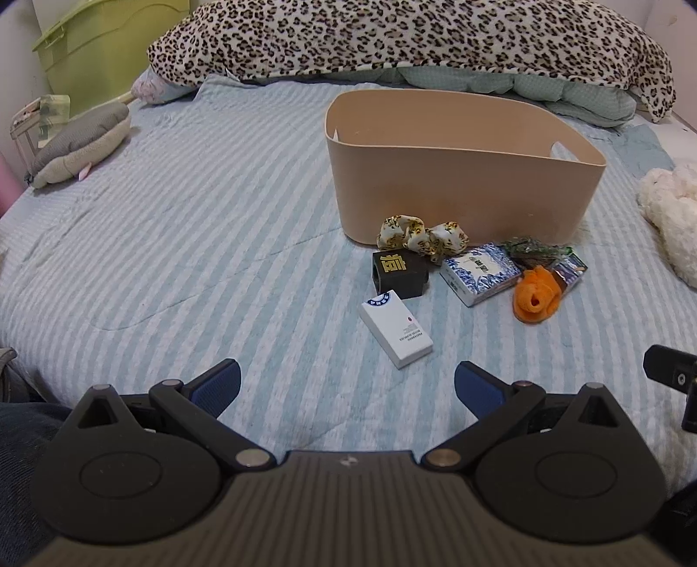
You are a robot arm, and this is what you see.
How far off is the tan bin at (462, 192) from whoever took this picture? Give it in centimeters.
=> 26.4 cm.
what depth is the striped bed sheet at (196, 244) at
Give it in centimeters.
=> 34.3 cm.
Range to the white box at (395, 328)? Give it in centimeters.
=> 24.7 cm.
Of the spot at pixel (406, 248) and the spot at pixel (390, 49), which sits deeper in the scene?
=> The spot at pixel (390, 49).
checking depth order, the spot at pixel (339, 270) or the spot at pixel (241, 104) nearer the camera?
=> The spot at pixel (339, 270).
Say how far the spot at pixel (241, 104) is from the striped bed sheet at (196, 244). Give it in centimeters.
=> 50.4 cm.
What's the z-distance of the spot at pixel (611, 423) from the camera? Give it in centimeters.
=> 6.3 cm.
Say whether the spot at pixel (123, 171) sits closer to the lens than the spot at pixel (245, 278) does. True or false?
=> False.
